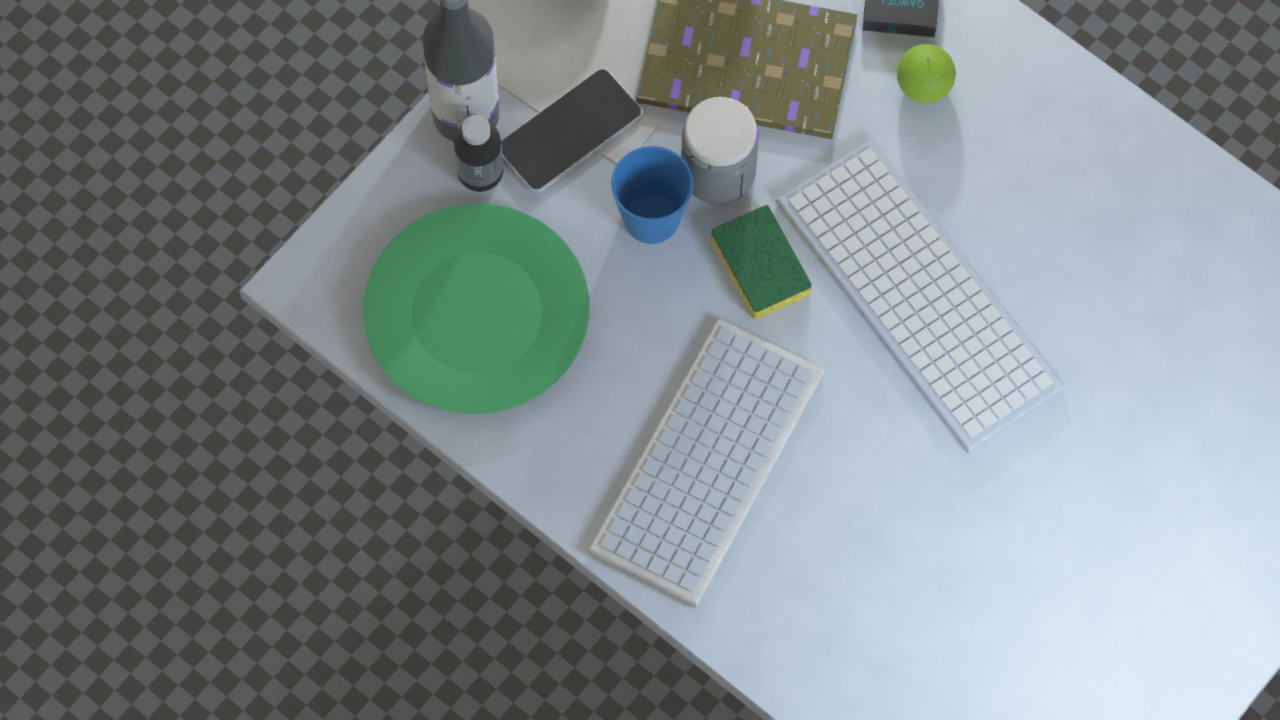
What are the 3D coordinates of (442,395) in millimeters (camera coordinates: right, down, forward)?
(-213, 38, 3646)

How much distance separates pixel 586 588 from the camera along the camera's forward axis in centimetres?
428.9

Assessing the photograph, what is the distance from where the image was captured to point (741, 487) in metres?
3.607

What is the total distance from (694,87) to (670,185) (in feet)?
0.435

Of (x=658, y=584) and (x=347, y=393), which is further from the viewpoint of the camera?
(x=347, y=393)

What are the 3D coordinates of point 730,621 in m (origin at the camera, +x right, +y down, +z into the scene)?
(0.096, 0.277, 3.571)

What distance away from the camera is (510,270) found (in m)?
3.710

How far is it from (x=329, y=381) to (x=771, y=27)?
89.8cm

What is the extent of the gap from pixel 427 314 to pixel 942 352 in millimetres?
563

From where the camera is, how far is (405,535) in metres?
4.314

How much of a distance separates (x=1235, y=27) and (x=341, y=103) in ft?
3.984

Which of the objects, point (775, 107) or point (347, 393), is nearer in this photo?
point (775, 107)

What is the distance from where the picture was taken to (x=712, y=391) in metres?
3.646

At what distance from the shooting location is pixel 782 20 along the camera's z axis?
3.810 meters

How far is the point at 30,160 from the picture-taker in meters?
4.501

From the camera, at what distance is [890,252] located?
3708 mm

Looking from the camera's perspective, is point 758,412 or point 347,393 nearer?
point 758,412
